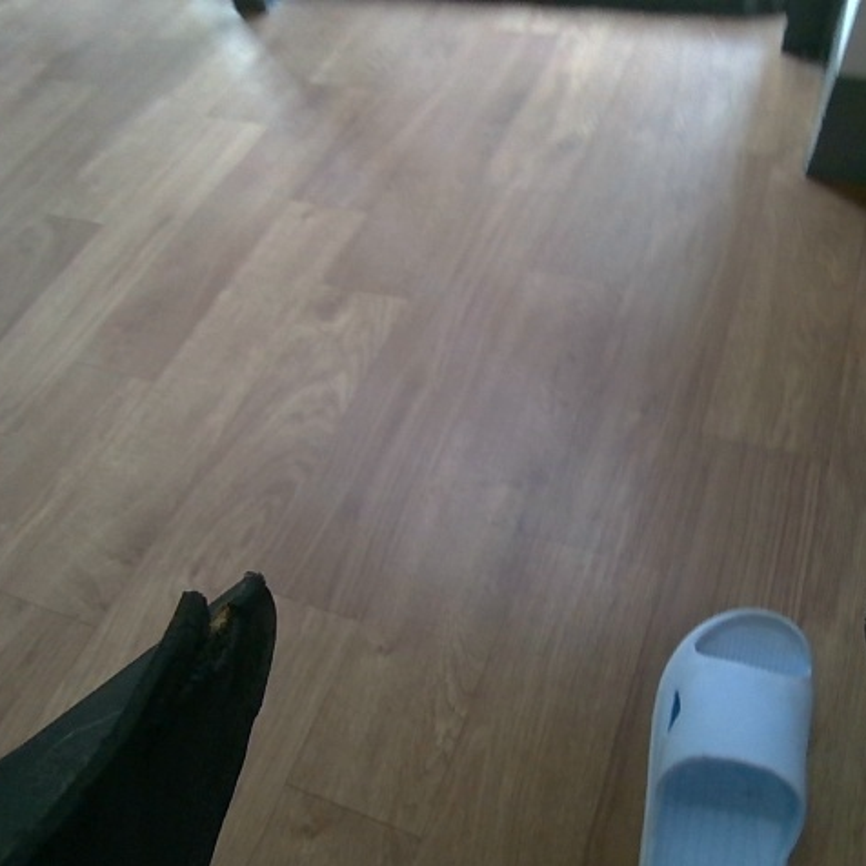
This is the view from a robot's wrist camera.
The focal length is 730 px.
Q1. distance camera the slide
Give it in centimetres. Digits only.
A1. 39.8

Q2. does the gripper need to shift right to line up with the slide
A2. yes

